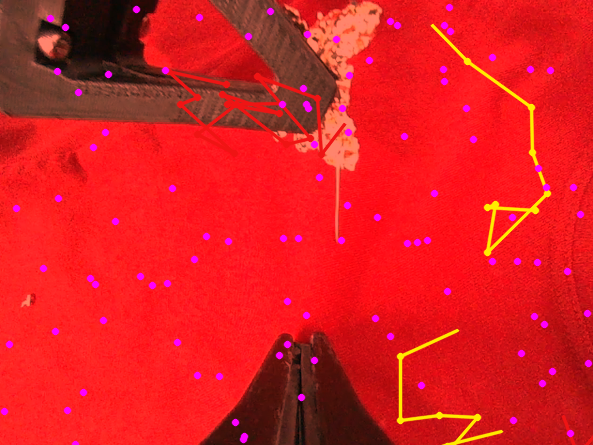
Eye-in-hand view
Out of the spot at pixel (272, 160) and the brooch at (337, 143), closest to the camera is the brooch at (337, 143).
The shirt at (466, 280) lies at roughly 4.5 inches from the camera.
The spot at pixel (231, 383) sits 4.6 inches from the camera.
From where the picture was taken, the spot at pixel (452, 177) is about 5.0 inches away.
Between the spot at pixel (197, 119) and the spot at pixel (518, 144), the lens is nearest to the spot at pixel (197, 119).
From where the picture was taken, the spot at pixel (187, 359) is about 4.8 inches away.
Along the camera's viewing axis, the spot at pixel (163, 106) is 3.5 inches out.
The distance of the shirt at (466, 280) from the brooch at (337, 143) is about 2.3 inches.
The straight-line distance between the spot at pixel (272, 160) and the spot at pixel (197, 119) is 2.1 inches.
